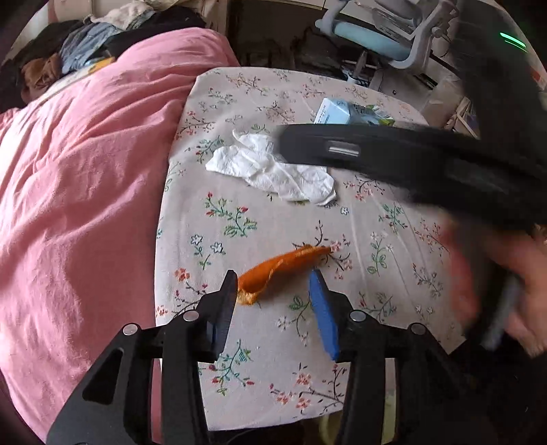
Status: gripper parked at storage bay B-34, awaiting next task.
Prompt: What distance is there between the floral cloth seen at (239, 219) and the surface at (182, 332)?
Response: 4.7 inches

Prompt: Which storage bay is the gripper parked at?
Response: Bay B-34

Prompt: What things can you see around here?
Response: I can see an orange object between dark gripper fingers, a crumpled white tissue, a floral cloth, pink fabric, a blue and white box and a blue chair.

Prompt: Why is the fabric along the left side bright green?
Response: The fabric along the left side is actually pink, not green.

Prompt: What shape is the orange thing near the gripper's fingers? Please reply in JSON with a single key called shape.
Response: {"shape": "elongated"}

